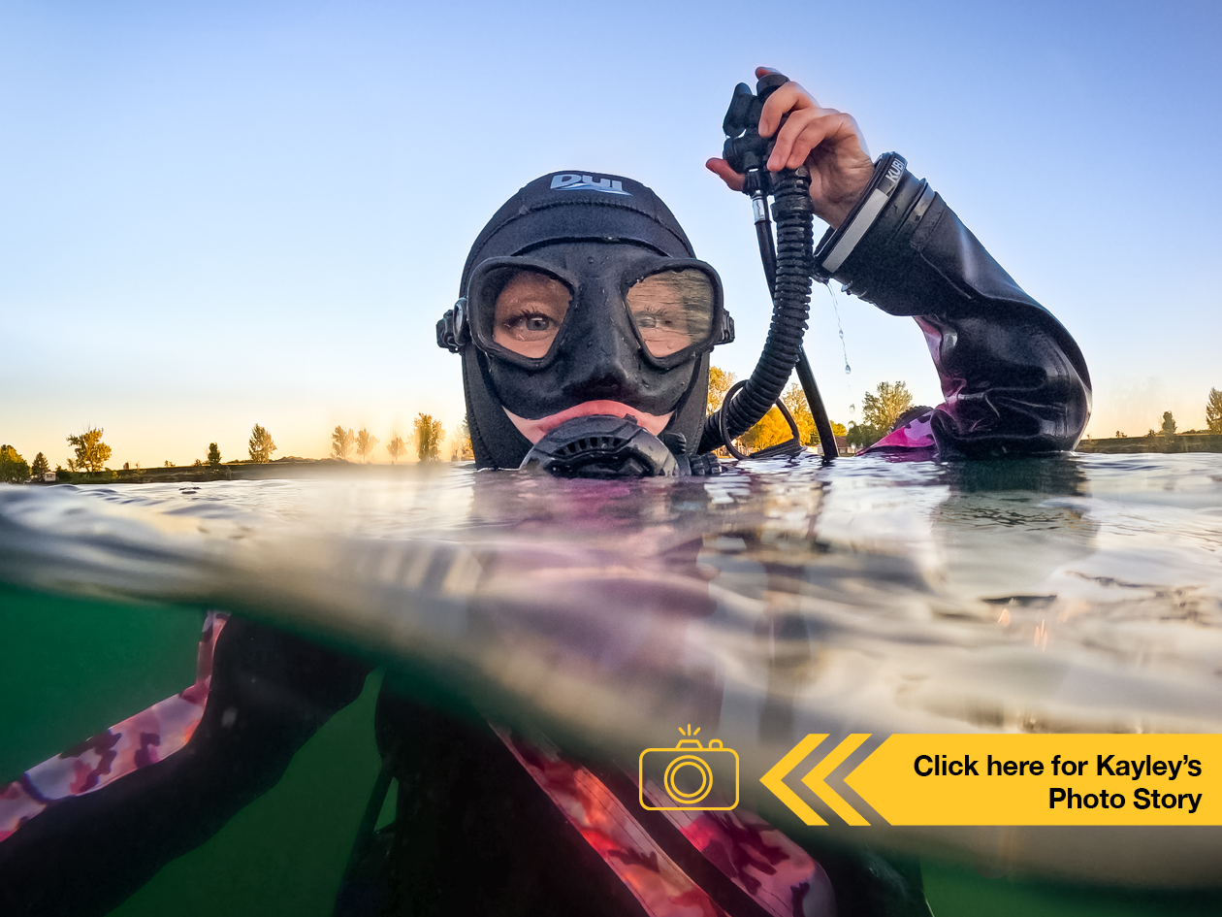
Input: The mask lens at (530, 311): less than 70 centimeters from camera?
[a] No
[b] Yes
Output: [b] Yes
